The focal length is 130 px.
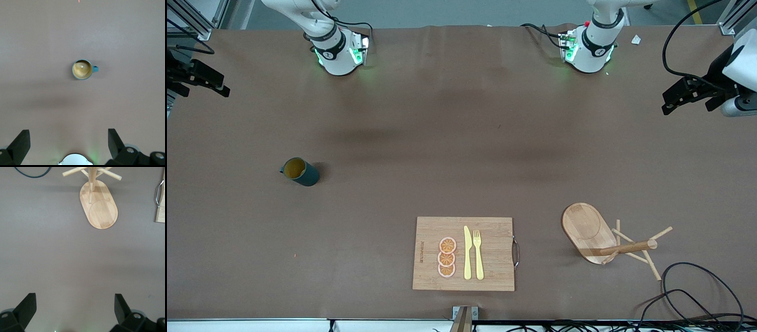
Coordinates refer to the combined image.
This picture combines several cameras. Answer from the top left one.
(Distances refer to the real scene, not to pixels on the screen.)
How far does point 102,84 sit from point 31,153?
20.87 inches

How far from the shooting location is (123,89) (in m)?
0.642

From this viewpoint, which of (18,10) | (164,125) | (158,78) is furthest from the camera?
(164,125)

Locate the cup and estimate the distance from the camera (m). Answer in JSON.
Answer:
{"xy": [82, 69], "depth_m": 0.615}

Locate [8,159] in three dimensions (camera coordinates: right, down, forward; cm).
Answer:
(-5.4, 5.6, 9.4)

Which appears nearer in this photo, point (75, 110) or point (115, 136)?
point (115, 136)

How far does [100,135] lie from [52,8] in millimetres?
649

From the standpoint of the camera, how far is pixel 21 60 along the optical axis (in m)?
0.612

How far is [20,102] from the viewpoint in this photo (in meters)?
0.651

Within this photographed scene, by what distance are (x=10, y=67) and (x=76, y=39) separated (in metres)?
0.340

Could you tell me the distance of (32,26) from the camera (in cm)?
58.4

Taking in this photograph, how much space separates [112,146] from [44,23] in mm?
592

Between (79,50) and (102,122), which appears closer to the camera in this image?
(79,50)

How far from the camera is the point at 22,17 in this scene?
0.577 meters

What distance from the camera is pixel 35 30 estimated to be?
0.588m

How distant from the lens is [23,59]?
611 millimetres

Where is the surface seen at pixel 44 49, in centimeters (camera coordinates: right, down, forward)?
(-17.5, -14.9, 60.4)

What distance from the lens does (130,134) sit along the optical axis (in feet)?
2.250
